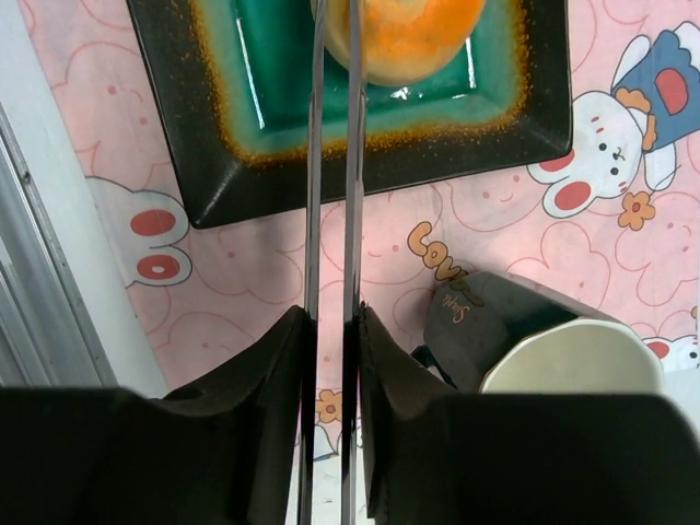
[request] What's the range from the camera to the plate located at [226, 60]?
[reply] 8.4 inches
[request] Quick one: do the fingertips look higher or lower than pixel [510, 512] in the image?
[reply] higher
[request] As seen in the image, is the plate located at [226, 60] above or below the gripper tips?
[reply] above
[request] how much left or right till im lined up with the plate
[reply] 2.2 inches to the left
